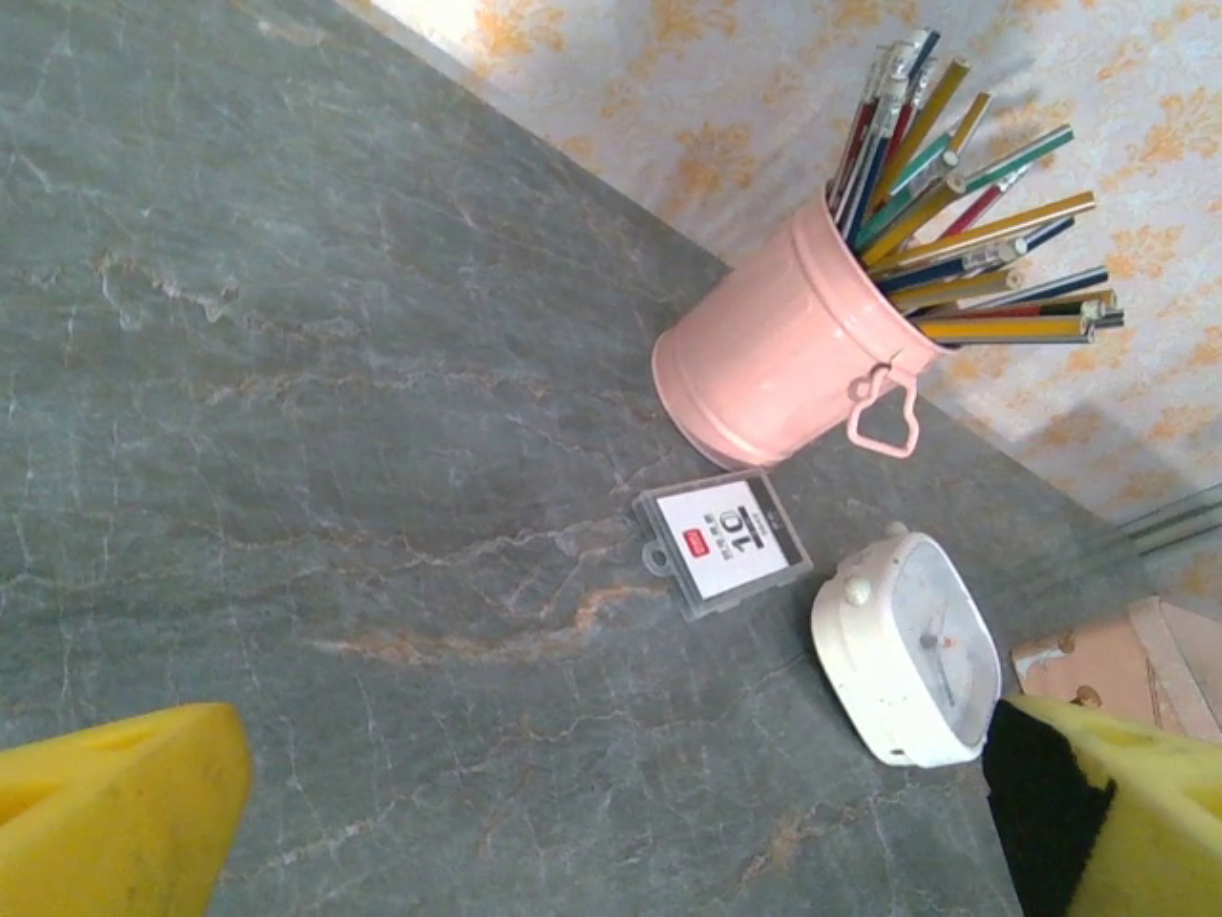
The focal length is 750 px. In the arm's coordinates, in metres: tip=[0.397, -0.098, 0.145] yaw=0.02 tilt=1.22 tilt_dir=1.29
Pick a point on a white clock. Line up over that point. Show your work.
White clock: pixel (905, 650)
Going straight down, the gripper lands at: (266, 880)
Offset right in the image: about 0.213 m
Offset up in the image: about 0.095 m
Image right, in the arm's axes = (cos(yaw), sin(yaw)) = (cos(0.02), sin(0.02)) = (1.000, 0.020)
Image up, in the arm's axes = (-sin(yaw), cos(yaw)) = (-0.020, 1.000)
Move = offset right * image right + offset up * image up = 0.213 * (1.000, 0.020) + 0.095 * (-0.020, 1.000) = (0.211, 0.099) m
New position = tip + move = (0.397, -0.098) + (0.211, 0.099) = (0.608, 0.001) m
Distance to move = sqrt(0.211^2 + 0.099^2) = 0.233 m
Lined up already (within 0.02 m)? 0.233 >= 0.02, so no
